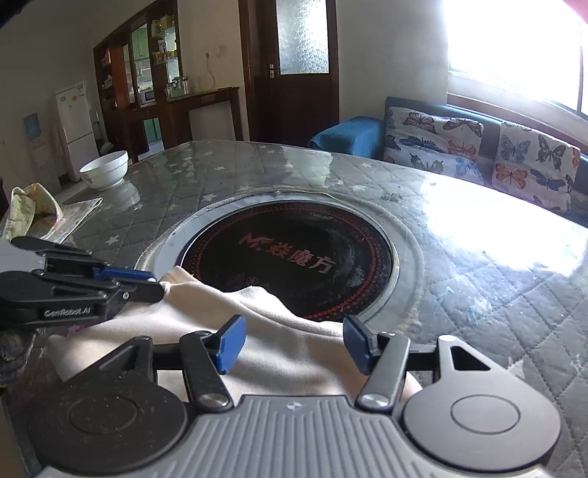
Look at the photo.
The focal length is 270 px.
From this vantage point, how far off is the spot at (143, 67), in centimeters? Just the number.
313.8

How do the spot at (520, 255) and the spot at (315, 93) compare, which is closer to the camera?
spot at (520, 255)

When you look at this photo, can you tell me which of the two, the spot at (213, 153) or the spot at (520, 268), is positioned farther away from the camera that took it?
spot at (213, 153)

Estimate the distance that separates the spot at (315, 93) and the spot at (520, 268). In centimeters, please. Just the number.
224.5

